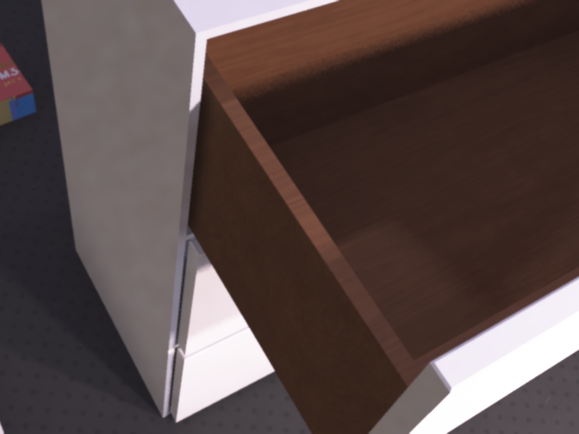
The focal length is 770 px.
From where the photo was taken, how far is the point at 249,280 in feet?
1.270

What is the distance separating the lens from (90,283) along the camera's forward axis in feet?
2.536

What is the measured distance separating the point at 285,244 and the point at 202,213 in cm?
9.7

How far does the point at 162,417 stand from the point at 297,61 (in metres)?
0.418

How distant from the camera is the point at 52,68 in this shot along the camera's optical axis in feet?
1.831

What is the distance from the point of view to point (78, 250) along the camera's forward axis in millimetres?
774

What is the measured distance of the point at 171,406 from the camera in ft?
2.290

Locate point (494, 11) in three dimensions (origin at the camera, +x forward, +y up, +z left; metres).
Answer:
(0.493, 0.134, -0.133)

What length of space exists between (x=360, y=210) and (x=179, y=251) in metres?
0.112

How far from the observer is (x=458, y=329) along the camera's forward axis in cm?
43.4

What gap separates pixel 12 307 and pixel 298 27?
48.0 centimetres

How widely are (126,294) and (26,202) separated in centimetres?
23.1

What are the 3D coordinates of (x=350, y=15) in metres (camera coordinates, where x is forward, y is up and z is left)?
(0.411, 0.109, -0.033)

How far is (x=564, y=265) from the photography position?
0.470 meters

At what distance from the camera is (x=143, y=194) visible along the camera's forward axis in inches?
18.42

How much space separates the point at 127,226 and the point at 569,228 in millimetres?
300

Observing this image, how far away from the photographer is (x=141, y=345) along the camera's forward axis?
2.193 ft

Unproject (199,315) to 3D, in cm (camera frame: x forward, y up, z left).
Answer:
(51.9, -6.7, 6.1)
